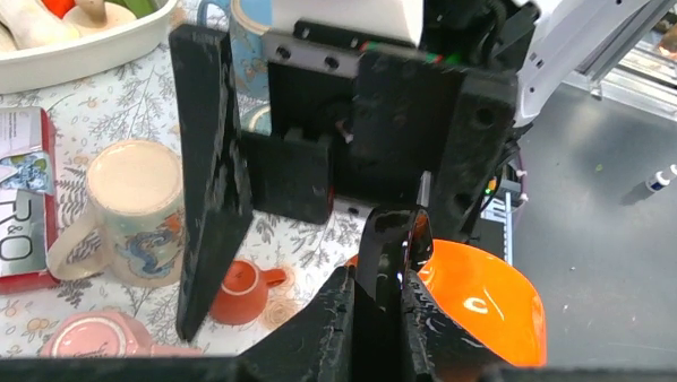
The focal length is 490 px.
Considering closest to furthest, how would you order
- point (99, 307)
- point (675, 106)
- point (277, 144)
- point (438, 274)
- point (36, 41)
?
1. point (438, 274)
2. point (277, 144)
3. point (99, 307)
4. point (36, 41)
5. point (675, 106)

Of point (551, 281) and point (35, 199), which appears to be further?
point (551, 281)

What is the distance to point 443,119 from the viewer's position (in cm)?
19.2

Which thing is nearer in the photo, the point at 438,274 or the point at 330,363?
the point at 330,363

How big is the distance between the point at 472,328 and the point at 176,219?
0.332 meters

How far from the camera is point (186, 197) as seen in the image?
0.202 meters

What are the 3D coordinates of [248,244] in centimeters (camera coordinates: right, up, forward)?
(-9.8, -6.0, 54.8)

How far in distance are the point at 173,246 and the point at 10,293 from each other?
15.5cm

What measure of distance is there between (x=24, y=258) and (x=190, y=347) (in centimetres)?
16.6

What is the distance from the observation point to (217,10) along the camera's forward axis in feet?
2.360

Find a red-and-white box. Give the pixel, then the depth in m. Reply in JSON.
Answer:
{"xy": [13, 196], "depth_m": 0.480}

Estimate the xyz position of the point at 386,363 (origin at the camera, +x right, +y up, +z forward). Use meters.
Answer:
(0.012, -0.042, 0.116)

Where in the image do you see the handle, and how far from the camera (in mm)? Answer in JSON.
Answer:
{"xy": [390, 269], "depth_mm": 125}

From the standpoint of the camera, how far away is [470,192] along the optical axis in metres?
0.183

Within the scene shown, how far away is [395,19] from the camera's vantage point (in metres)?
0.185

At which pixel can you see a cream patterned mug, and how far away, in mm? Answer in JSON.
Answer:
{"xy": [134, 213], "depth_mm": 395}

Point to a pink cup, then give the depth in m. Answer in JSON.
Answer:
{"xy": [99, 338], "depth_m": 0.368}

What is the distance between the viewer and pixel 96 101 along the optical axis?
0.603 m

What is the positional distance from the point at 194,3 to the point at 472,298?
68.2 cm

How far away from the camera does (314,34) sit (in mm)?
199

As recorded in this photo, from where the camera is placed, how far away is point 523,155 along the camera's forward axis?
0.711 m
